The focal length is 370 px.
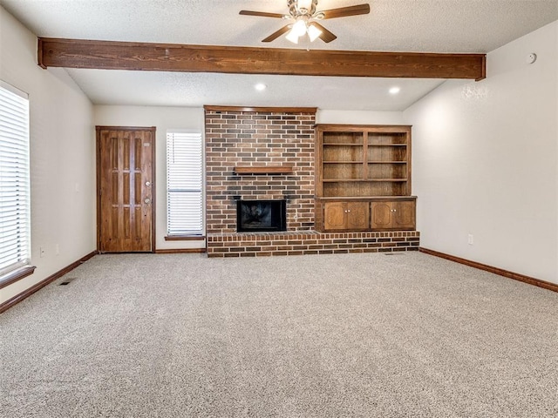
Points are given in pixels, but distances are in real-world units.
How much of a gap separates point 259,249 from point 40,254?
2889mm

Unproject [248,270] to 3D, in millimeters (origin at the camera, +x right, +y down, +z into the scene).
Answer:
(-383, 782, 4703)

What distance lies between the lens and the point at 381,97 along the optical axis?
6.04 meters

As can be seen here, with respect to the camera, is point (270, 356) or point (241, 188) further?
point (241, 188)

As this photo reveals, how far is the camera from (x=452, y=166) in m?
5.31

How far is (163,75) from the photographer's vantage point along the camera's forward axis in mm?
4961

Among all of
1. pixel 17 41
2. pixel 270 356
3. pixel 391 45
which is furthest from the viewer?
pixel 391 45

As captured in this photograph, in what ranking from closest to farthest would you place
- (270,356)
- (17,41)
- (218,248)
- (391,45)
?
(270,356), (17,41), (391,45), (218,248)

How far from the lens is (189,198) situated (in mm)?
6180

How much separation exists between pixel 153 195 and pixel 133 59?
252 cm

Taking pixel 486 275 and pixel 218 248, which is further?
pixel 218 248

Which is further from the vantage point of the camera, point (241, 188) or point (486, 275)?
point (241, 188)

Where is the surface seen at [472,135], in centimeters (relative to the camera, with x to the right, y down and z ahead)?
(256, -97, 488)

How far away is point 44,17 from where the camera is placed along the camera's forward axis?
3.50 metres

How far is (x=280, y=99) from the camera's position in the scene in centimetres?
593

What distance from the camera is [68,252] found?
479 centimetres

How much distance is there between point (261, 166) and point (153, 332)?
155 inches

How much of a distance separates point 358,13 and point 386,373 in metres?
2.65

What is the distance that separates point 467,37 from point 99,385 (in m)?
4.66

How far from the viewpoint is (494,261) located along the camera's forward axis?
4.52 meters

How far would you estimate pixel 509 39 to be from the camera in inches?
163

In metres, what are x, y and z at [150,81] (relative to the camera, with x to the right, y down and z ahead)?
(-1.78, -1.77, 5.12)

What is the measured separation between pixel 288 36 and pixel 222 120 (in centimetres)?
302
